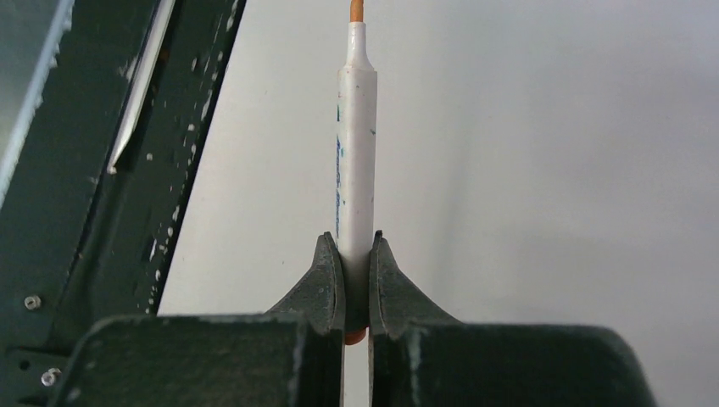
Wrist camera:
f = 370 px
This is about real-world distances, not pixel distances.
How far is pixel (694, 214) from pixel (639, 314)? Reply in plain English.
About 0.113 m.
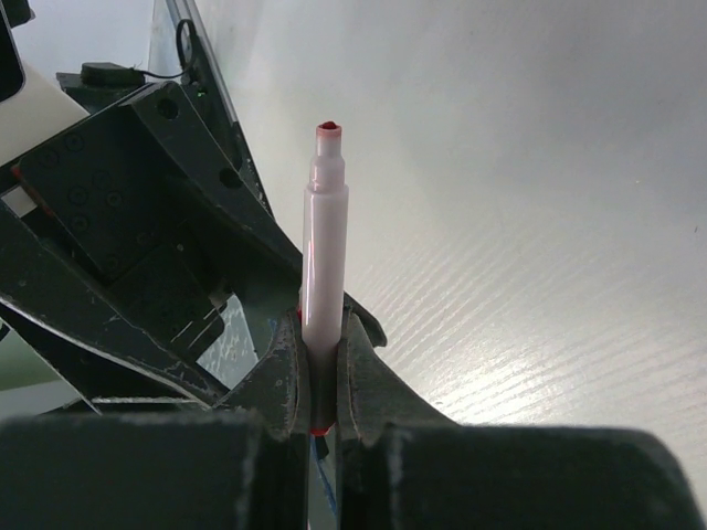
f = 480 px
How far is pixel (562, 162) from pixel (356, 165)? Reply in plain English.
About 0.141 m.
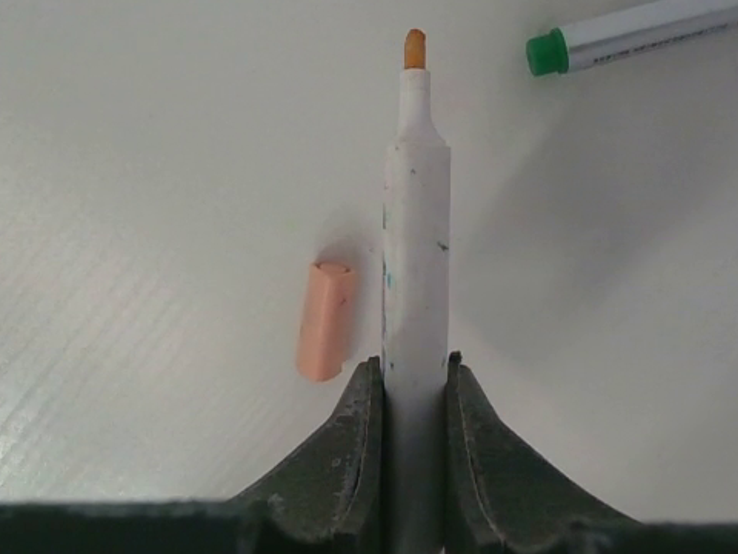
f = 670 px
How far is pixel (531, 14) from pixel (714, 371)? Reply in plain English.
About 0.113 m.
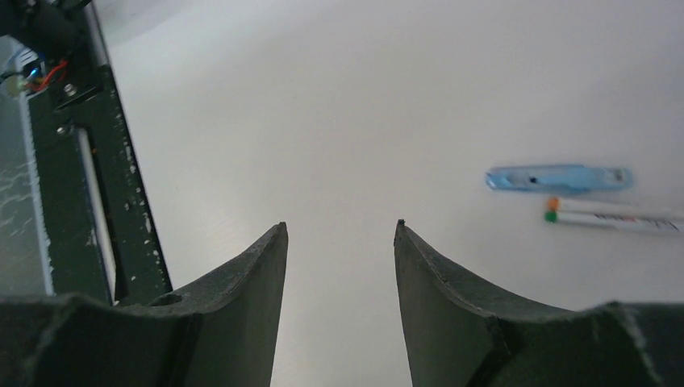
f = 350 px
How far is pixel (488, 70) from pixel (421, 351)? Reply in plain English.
About 0.342 m.
